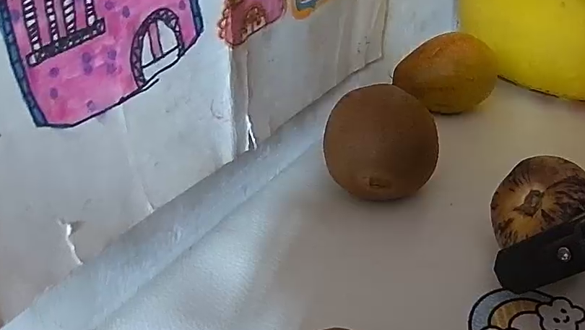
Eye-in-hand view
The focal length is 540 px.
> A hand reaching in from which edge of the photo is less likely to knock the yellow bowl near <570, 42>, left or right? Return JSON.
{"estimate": "left"}
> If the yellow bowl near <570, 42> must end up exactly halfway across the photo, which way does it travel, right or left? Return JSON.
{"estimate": "left"}
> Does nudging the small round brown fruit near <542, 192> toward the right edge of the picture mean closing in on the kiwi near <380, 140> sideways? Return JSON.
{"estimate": "no"}
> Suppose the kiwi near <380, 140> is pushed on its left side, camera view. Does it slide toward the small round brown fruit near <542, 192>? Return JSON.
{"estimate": "yes"}
